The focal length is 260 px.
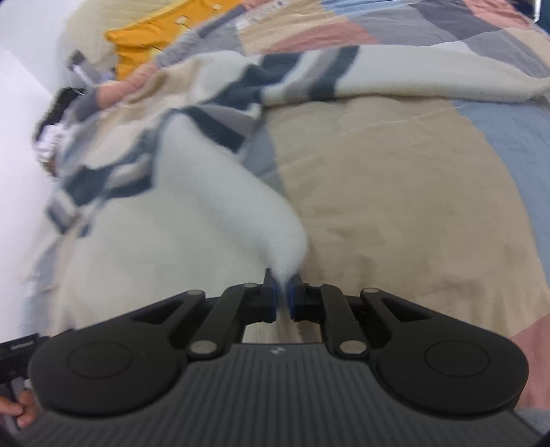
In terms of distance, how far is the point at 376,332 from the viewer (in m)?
0.07

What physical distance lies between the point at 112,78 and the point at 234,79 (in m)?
0.89

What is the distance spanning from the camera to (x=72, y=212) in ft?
1.42

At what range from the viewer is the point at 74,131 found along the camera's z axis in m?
0.67

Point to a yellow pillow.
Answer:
(155, 45)

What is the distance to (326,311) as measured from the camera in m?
0.08

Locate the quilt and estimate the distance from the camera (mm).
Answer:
(395, 193), 215 mm

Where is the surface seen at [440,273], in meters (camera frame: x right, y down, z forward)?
(0.126, 0.047, 0.166)

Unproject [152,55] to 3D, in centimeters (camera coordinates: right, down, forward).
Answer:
(-47.4, -58.7, 73.1)

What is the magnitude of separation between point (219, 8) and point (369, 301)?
975mm

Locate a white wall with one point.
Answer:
(17,138)

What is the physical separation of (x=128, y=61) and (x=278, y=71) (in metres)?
0.82

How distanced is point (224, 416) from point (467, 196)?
242 millimetres

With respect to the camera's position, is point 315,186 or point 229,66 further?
point 229,66

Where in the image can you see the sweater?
(220, 193)

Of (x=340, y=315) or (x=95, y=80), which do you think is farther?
(x=95, y=80)

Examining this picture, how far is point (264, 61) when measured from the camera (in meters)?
0.38

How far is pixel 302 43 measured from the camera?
42.3 centimetres

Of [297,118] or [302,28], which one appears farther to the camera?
[302,28]

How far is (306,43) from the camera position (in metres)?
0.42

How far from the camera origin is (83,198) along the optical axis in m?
0.43
